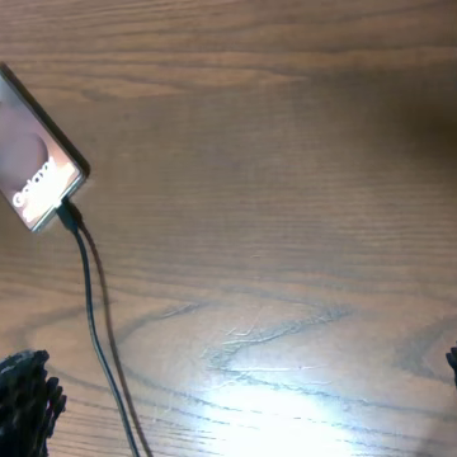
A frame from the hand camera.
Is the phone right of the gripper or left of it?
left
How deep is the phone relative to the fingertips, in the gripper's pointing direction (mm)? Just the number.
294
